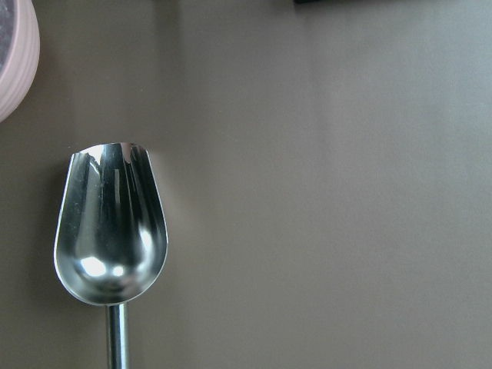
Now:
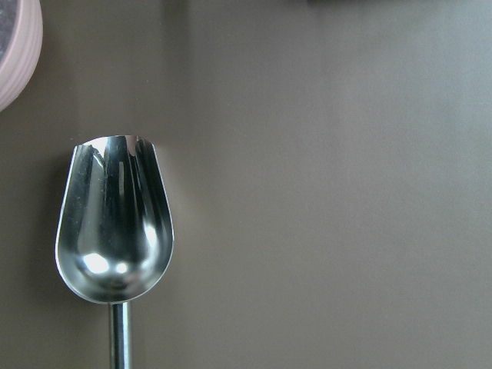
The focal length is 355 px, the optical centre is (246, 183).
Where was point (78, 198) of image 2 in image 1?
[76, 204]
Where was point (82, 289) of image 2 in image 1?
[80, 291]
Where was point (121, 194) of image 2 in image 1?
[117, 200]
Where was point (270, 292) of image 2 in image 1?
[264, 293]
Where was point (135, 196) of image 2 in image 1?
[131, 201]
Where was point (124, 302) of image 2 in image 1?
[121, 304]
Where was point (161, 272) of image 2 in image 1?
[156, 274]
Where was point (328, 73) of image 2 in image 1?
[317, 78]
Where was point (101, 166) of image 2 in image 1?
[97, 173]
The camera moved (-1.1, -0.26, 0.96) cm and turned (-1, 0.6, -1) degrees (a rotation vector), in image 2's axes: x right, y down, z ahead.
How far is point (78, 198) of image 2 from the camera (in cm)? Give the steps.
Same point in image 1: (76, 204)
Lens distortion: small
Without the rotation = (76, 204) rotated by (1, -0.6, 1) degrees = (71, 195)
Parallax in x = 71 − 78 = -7 px, too small to triangulate
Depth by eye ≈ 31.3 cm
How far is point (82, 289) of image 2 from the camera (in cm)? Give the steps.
Same point in image 1: (80, 291)
Lens distortion: small
Without the rotation = (80, 291) rotated by (1, -0.6, 1) degrees = (74, 282)
Parallax in x = 74 − 82 = -8 px, too small to triangulate
Depth by eye ≈ 29.6 cm
